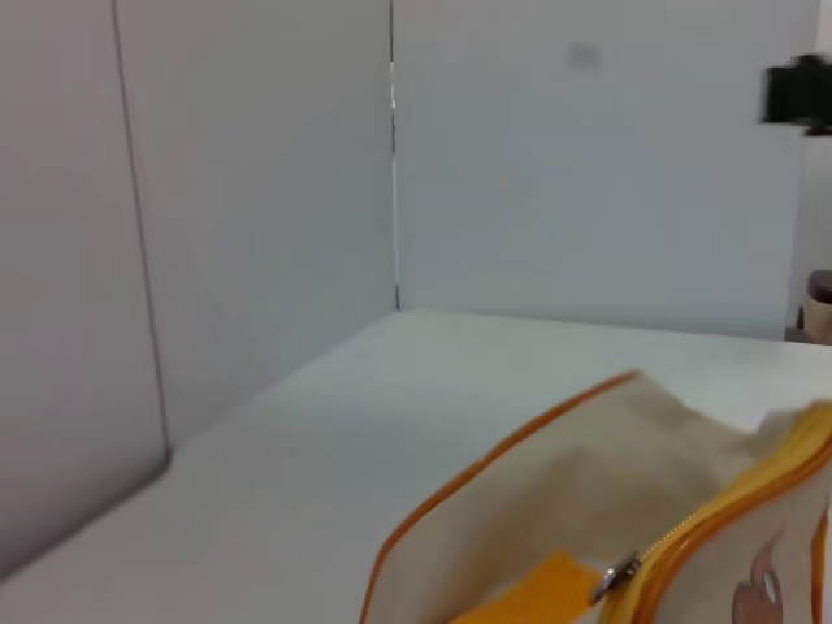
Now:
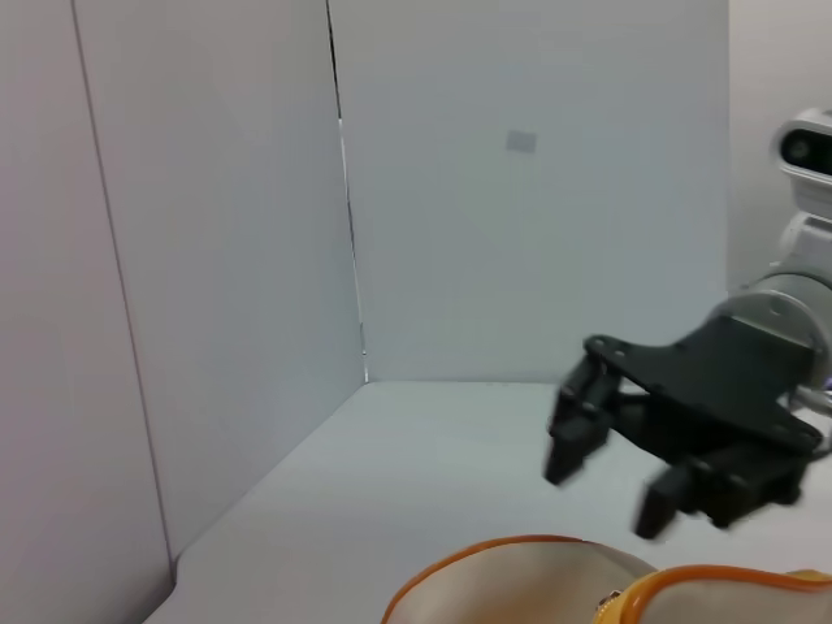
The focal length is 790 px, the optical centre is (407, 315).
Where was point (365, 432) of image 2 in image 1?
[387, 352]
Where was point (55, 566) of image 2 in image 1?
[34, 426]
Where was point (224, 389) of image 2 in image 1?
[238, 283]
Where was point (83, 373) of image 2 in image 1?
[80, 231]
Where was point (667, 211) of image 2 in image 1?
[734, 142]
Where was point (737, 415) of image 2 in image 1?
moved
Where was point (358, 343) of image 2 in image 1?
[390, 268]
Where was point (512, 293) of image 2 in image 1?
[557, 224]
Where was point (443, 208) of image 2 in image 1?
[491, 128]
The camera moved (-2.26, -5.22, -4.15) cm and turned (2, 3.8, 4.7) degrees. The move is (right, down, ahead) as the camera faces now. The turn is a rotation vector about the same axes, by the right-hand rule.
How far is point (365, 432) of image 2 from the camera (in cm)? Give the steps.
Match in image 1: (387, 352)
Lens distortion: small
Corrected for the turn = (387, 352) rotated by (-2, -3.8, -4.7) degrees = (339, 384)
Parallax in y = 384 - 432 = -48 px
Pixels from centre = 384 - 315 = 69 px
Depth = (focal length * move down - pixels from centre * move ahead) / parallax = (790 * (-5.22) - 69 * (-4.15)) / (-48) = (-4123.8 - (-286.35)) / (-48) = -3837.45 / (-48) = 79.9 cm
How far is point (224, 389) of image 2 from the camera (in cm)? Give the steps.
Match in image 1: (238, 283)
Lens distortion: small
Corrected for the turn = (238, 283) rotated by (-2, -3.8, -4.7) degrees = (182, 327)
Parallax in y = 327 - 389 = -62 px
Pixels from centre = 327 - 315 = 12 px
Depth = (focal length * move down - pixels from centre * move ahead) / parallax = (790 * (-5.22) - 12 * (-4.15)) / (-62) = (-4123.8 - (-49.8)) / (-62) = -4074 / (-62) = 65.7 cm
